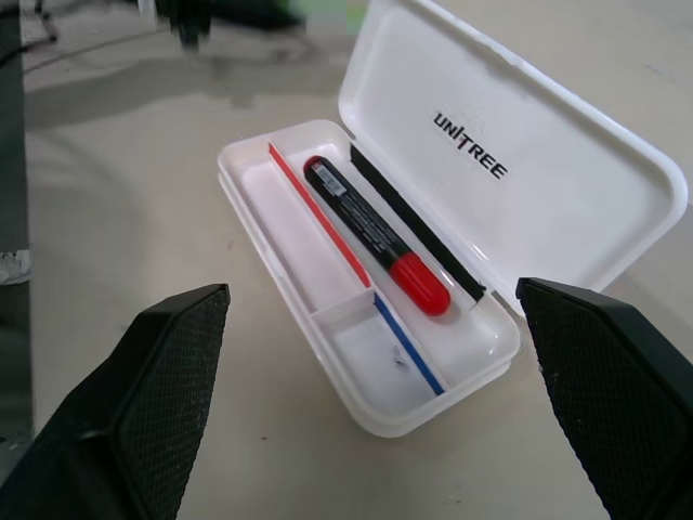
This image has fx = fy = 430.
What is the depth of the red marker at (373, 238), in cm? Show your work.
Actual size ≈ 1.6 cm
Edge pixels: (365, 246), (388, 226)
Apparent size = √((388 - 365)² + (246 - 226)²) = 30 px
Distance from the camera = focal length × actual size / apparent size = 430 × 1.6 / 30 = 22.9 cm
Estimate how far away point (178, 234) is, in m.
0.241
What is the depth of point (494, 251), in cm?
21.1
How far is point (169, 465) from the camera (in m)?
0.068
